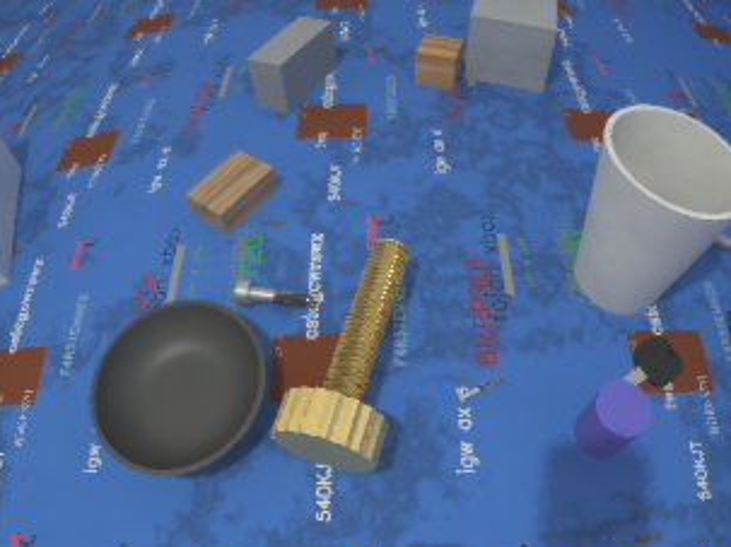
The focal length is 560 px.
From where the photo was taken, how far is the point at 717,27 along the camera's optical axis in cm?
49.4

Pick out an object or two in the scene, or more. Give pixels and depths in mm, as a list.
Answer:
- bowl [177, 386]: 273 mm
- bolt [331, 415]: 215 mm
- key [655, 362]: 268 mm
- block [232, 191]: 329 mm
- cup [642, 225]: 224 mm
- cylinder [611, 420]: 220 mm

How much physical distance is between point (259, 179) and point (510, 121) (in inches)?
7.11

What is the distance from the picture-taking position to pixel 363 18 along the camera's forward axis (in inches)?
18.77

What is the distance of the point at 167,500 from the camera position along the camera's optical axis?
242mm

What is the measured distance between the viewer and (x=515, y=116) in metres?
0.387

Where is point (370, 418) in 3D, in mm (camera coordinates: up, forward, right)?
(-59, 221, 2)

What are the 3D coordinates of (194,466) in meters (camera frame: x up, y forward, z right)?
(-0.083, 0.229, -0.077)

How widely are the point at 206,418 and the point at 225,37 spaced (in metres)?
0.362

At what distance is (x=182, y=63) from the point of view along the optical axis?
0.454 metres

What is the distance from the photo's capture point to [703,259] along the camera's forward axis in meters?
0.311

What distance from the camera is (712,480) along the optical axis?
0.232 m

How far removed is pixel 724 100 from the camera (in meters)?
0.412

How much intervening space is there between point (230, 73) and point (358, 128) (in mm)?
135
